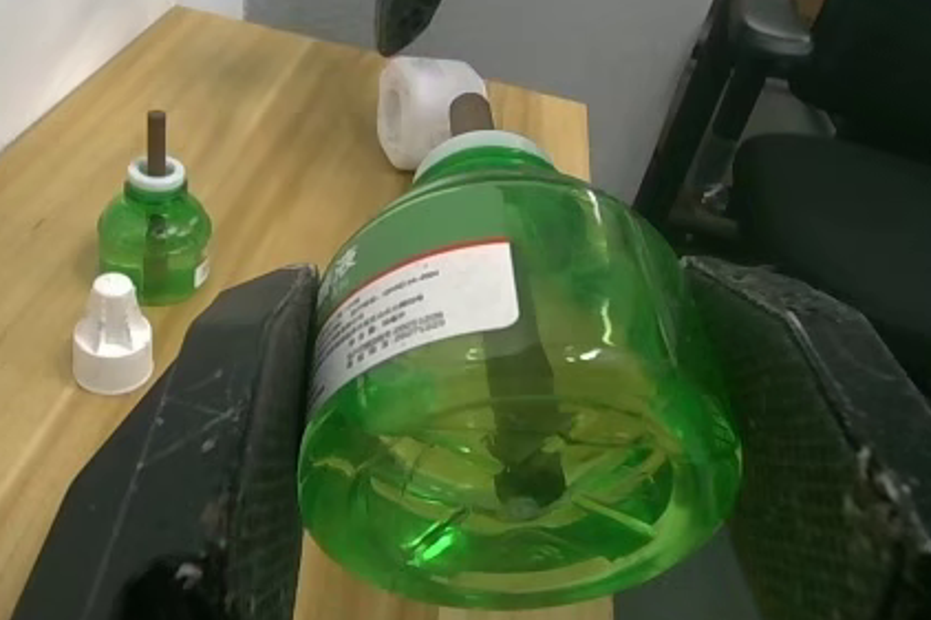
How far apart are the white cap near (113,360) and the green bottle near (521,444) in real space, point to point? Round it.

Approximately 25 cm.

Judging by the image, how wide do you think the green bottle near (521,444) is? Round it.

Approximately 4 cm.

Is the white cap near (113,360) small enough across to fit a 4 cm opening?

Yes.

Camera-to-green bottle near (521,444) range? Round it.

Approximately 8 cm.

